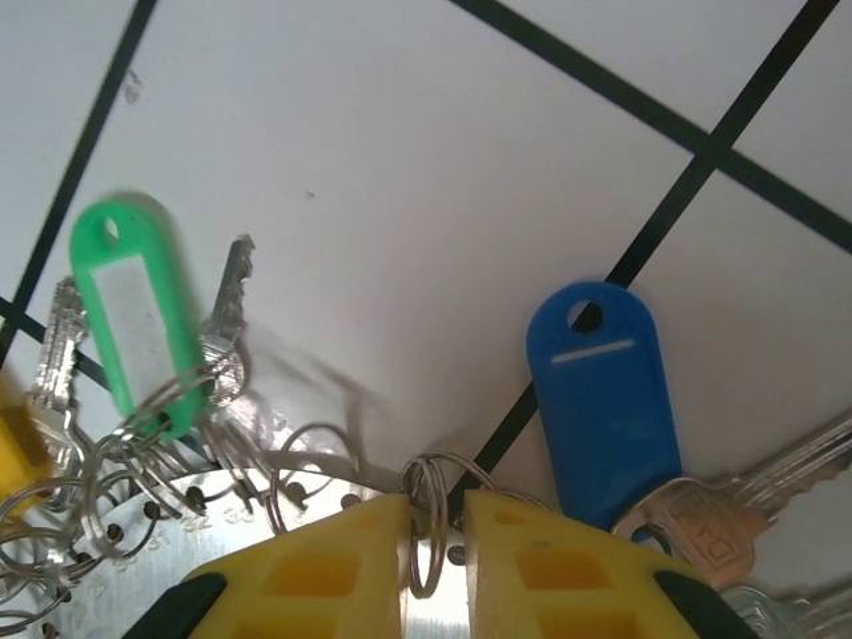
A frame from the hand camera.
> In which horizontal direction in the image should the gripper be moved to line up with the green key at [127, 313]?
left
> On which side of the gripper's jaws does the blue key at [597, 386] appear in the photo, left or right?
right
